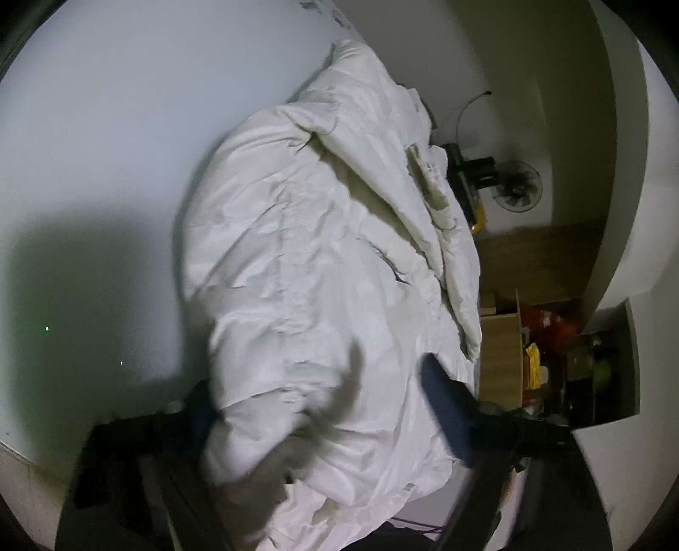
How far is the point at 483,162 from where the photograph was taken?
1682mm

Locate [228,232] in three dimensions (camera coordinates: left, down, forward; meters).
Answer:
(0.047, -0.023, 0.105)

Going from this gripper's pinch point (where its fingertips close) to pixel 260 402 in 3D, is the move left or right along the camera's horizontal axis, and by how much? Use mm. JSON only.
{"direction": "left", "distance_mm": 30}

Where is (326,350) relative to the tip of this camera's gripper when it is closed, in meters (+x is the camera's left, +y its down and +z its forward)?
(0.005, -0.004, -0.008)

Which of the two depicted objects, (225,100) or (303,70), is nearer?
(225,100)

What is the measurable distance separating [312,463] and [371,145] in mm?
183

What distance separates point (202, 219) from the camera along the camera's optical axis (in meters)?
0.099

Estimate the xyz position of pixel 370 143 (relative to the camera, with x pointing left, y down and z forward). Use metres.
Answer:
(-0.022, -0.094, 0.155)

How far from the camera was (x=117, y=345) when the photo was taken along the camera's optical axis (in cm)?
7.6

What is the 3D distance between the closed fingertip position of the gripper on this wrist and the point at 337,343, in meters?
0.006

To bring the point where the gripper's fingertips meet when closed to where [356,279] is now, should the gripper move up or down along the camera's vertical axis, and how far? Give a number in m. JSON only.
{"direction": "up", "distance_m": 0.038}

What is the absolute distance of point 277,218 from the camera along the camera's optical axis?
0.120m

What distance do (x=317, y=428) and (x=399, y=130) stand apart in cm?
32.2

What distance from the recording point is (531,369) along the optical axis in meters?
1.423

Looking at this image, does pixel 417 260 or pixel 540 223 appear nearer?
pixel 417 260

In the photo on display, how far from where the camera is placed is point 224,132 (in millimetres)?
123

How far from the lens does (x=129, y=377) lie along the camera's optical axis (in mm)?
78

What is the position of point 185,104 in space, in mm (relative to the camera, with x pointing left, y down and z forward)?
(84, -101, 101)

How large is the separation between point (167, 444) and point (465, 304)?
401mm

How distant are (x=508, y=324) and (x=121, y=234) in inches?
89.13

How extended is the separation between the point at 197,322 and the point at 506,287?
8.953 ft

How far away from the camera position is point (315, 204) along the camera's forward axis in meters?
0.140

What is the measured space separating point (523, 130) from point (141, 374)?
99.74 inches

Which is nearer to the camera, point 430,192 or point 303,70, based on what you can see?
point 303,70

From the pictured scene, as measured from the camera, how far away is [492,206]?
2.292 meters

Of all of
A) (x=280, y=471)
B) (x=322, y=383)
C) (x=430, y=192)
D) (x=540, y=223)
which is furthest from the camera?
(x=540, y=223)

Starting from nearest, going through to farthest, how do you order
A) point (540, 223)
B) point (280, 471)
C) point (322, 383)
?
1. point (280, 471)
2. point (322, 383)
3. point (540, 223)
